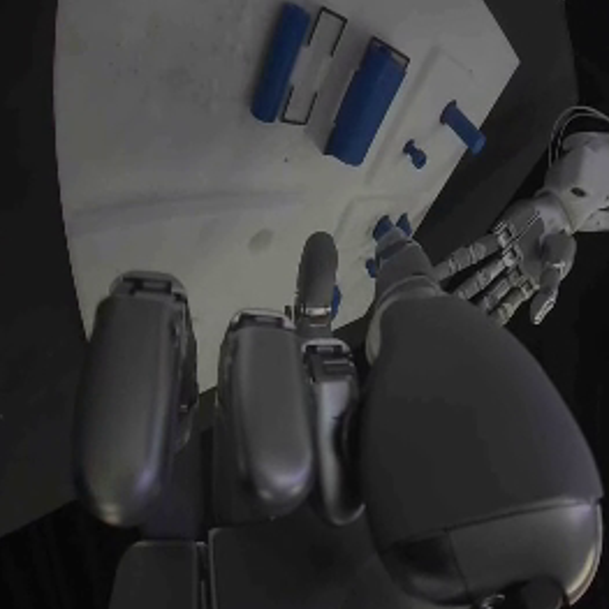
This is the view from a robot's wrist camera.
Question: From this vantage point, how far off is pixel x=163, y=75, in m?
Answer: 0.132

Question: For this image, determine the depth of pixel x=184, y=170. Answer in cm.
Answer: 17.3

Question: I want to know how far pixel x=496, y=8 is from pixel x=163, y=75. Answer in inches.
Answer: 11.1

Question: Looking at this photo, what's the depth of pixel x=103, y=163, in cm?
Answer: 14.1

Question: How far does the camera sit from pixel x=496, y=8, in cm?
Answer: 20.0

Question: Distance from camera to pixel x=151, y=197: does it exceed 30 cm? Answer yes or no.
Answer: no

